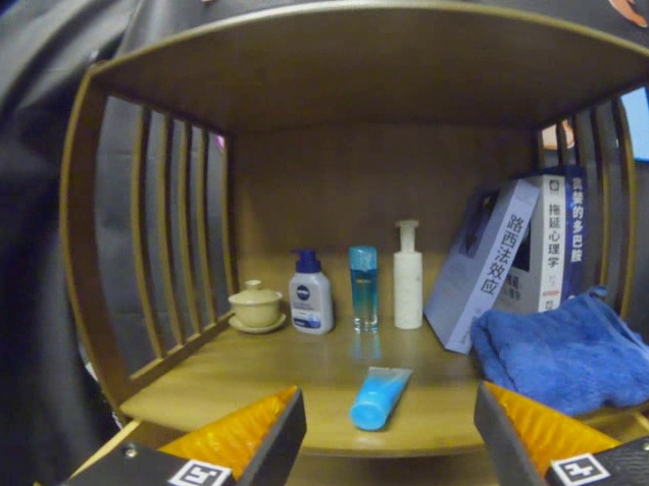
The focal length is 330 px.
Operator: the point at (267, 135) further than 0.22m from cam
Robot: yes
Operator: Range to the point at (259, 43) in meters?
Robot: 0.278m
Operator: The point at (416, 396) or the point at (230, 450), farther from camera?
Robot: the point at (416, 396)
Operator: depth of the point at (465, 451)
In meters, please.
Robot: 0.186m
